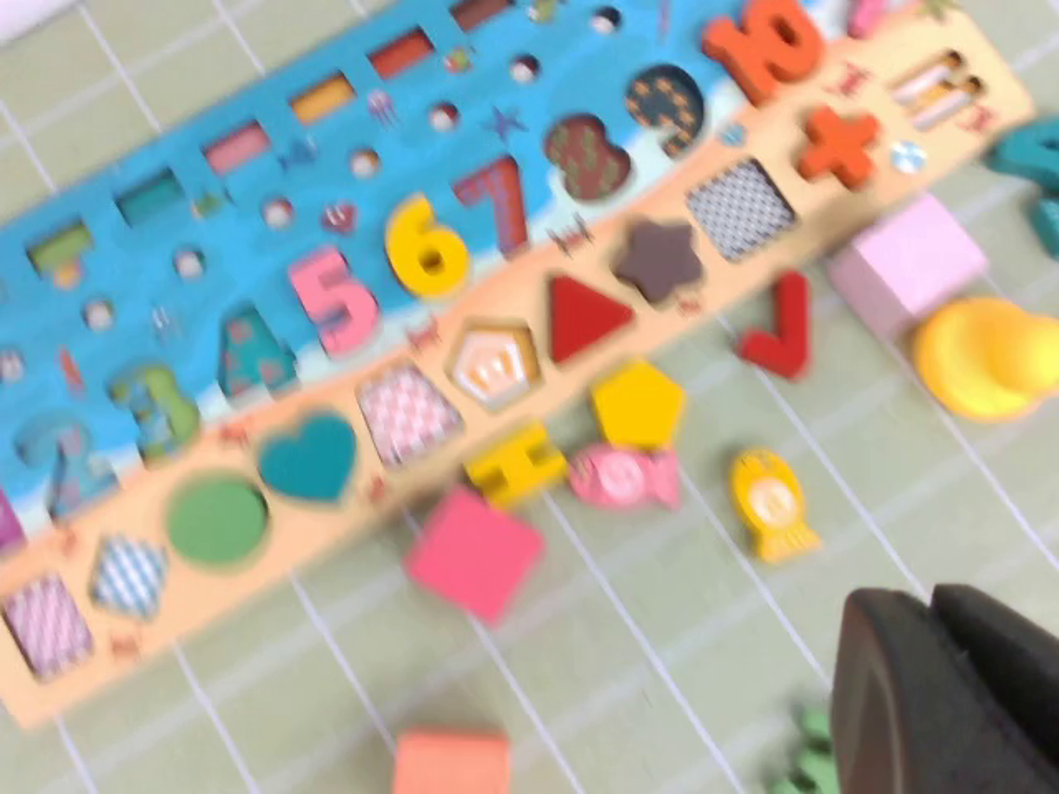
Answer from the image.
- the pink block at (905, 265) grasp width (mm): 50
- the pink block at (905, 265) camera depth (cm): 37.8
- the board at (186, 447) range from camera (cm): 39.0
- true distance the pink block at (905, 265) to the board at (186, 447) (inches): 11.1
